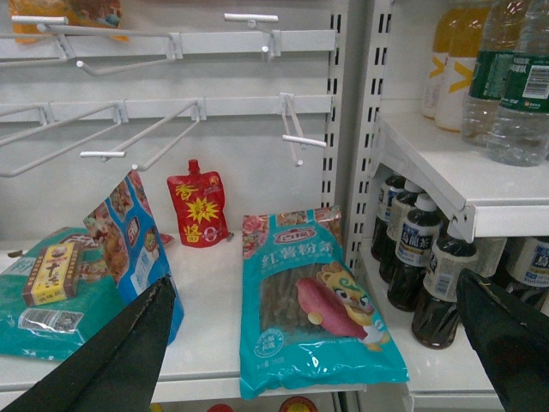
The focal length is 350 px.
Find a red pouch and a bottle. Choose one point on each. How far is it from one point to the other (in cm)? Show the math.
Red pouch: pixel (197, 192), depth ≈ 63.0 cm
Bottle: pixel (422, 225), depth ≈ 51.5 cm
Gap in the image plane ≈ 36.7 cm
Depth gap = 63.0 - 51.5 = 11.5 cm
Straight-line distance = √(gap in the image plane² + depth gap²) = √(36.7² + 11.5²) = 38.5 cm
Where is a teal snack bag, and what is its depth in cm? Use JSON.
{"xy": [313, 330], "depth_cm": 43.9}
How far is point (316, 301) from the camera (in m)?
0.477
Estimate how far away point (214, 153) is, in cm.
64.4
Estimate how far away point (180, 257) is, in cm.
64.8
